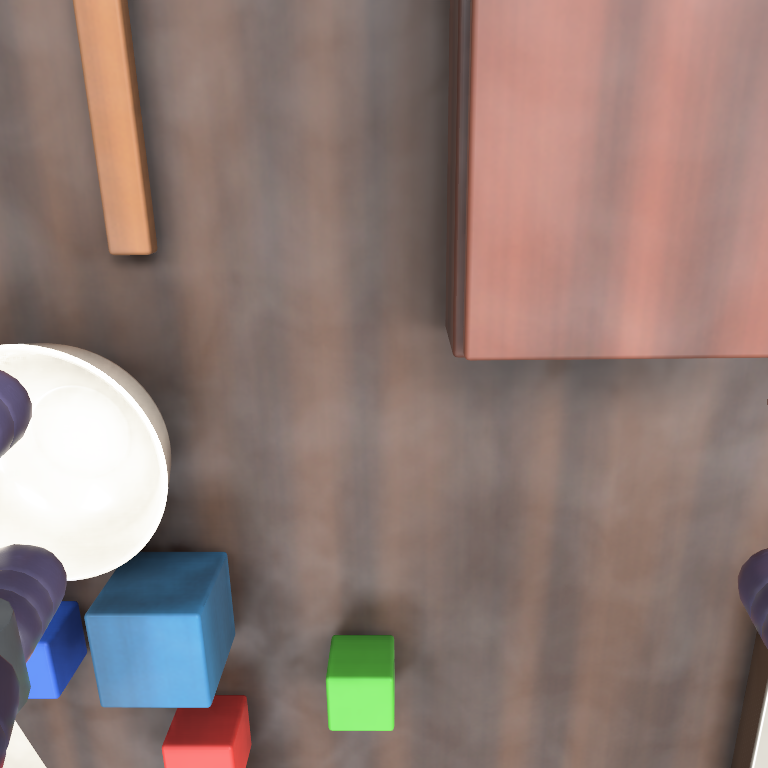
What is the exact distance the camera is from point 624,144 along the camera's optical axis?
0.21 metres

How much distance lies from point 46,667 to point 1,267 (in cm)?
18.4

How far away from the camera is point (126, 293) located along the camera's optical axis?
11.53 inches

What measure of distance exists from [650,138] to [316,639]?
0.28 metres

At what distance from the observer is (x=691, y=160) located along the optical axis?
21.5cm

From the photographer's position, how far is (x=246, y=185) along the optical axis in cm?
27.7

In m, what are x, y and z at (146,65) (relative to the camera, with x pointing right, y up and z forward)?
(-0.092, 0.124, 0.264)

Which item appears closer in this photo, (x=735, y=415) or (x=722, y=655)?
(x=735, y=415)

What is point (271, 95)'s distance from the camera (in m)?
0.27

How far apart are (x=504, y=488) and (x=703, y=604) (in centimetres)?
12.0

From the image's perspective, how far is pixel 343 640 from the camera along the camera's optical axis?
34.2cm

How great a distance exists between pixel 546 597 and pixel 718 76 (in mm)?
240

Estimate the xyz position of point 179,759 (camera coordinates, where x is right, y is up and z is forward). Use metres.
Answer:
(-0.100, -0.183, 0.330)

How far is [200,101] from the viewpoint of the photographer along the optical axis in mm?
268

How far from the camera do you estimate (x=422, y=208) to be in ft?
0.91

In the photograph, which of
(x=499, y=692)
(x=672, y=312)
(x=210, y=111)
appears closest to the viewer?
(x=672, y=312)

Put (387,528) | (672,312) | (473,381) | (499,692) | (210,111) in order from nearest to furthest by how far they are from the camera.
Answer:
(672,312), (210,111), (473,381), (387,528), (499,692)

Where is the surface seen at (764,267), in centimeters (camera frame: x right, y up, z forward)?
(12.6, 3.9, 22.5)

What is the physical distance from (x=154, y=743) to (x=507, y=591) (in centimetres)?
21.3

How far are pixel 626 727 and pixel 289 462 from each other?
0.23 metres

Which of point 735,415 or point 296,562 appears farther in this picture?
point 296,562

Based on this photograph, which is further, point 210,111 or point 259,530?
point 259,530

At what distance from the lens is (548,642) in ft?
1.13
